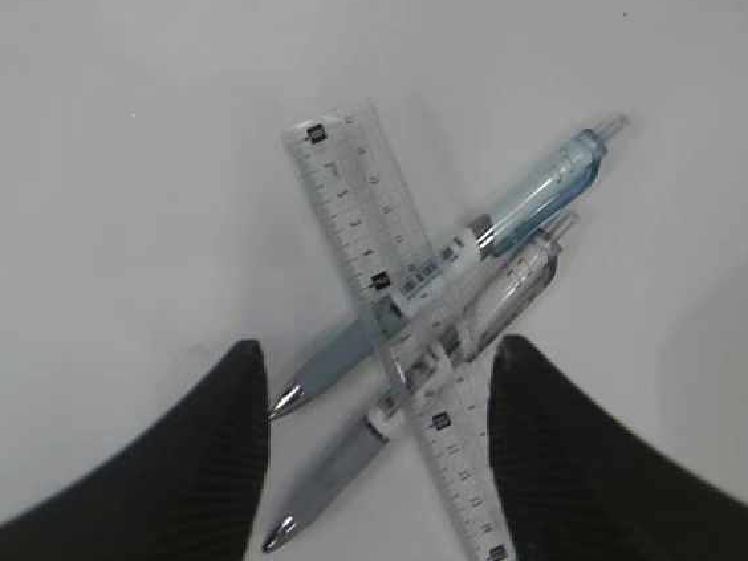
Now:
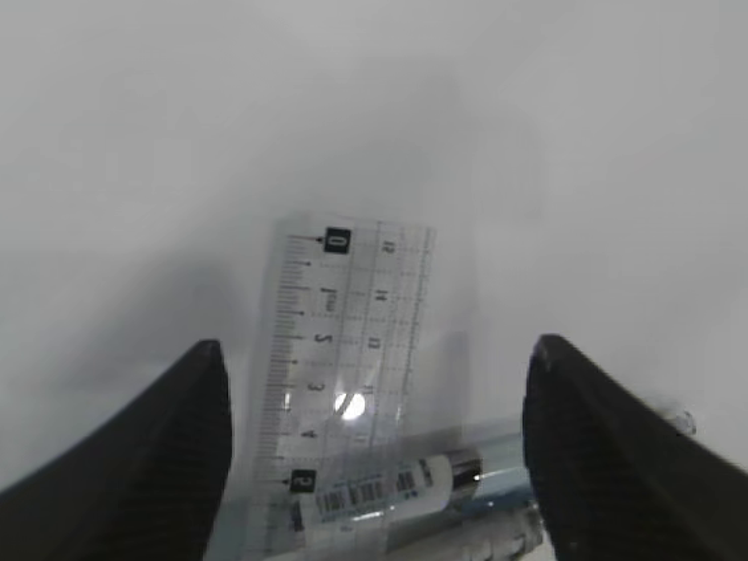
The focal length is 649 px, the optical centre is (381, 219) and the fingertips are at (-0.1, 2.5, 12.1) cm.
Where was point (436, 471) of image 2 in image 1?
[465, 238]
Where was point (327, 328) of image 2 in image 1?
[341, 186]
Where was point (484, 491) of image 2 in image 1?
[501, 233]
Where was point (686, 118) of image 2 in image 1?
out of view
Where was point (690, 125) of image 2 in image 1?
out of view
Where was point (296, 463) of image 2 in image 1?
[370, 272]
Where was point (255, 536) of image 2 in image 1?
[371, 326]
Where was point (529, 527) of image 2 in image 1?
[547, 242]
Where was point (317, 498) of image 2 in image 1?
[399, 289]
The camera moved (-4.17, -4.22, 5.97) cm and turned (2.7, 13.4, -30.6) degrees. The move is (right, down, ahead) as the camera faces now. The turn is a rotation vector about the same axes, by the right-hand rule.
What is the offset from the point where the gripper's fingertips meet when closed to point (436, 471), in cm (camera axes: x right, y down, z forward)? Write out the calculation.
Same point in image 1: (465, 238)
Lens distortion: small
Without the rotation = (465, 238) rotated by (-2.7, -13.4, 30.6) degrees = (290, 268)
Shift in y = 268 - 471 = -203 px
Pixels from centre = 268 - 219 = 49 px
Depth = (focal length * move down - pixels from centre * move ahead) / shift = (649 * (-4.22) - 49 * 5.97) / (-203) = (-2738.78 - 292.53) / (-203) = -3031.31 / (-203) = 14.9 cm
Right of the camera = (x - centre x) * depth / focal length = (436 - 381) * 14.9 / 649 = 1.3 cm
Down from the camera = (y - centre y) * depth / focal length = (471 - 219) * 14.9 / 649 = 5.8 cm
Offset = (right, down, depth) - fingertips = (1.3, 5.8, 14.9) - (-0.1, 2.5, 12.1) = (1.4, 3.3, 2.8) cm
Between the fingers? no
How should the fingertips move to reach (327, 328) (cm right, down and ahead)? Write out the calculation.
Same point in image 1: (341, 186)
Lens distortion: small
Without the rotation = (341, 186) rotated by (-2.7, -13.4, 30.6) degrees = (207, 158)
Shift in y = 158 - 328 = -170 px
Pixels from centre = 158 - 219 = -61 px
Depth = (focal length * move down - pixels from centre * move ahead) / shift = (649 * (-4.22) - (-61) * 5.97) / (-170) = (-2738.78 - (-364.17)) / (-170) = -2374.61 / (-170) = 14.0 cm
Right of the camera = (x - centre x) * depth / focal length = (327 - 381) * 14.0 / 649 = -1.2 cm
Down from the camera = (y - centre y) * depth / focal length = (328 - 219) * 14.0 / 649 = 2.4 cm
Offset = (right, down, depth) - fingertips = (-1.2, 2.4, 14.0) - (-0.1, 2.5, 12.1) = (-1.1, -0.1, 1.9) cm
Between the fingers? no
